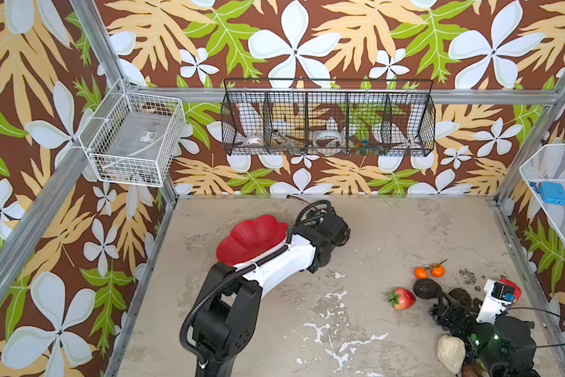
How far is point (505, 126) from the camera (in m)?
1.04
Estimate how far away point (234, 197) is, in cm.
126.9
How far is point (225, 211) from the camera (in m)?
1.19
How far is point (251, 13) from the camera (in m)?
0.80
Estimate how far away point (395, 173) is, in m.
1.19
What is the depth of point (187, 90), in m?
0.94
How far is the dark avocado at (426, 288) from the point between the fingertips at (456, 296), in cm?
14.2
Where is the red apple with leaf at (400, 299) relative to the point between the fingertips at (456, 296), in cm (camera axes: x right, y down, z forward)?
-9.9, 3.0, 12.7
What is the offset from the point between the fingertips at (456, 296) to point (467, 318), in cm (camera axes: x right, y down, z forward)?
-2.0, 2.3, -10.8
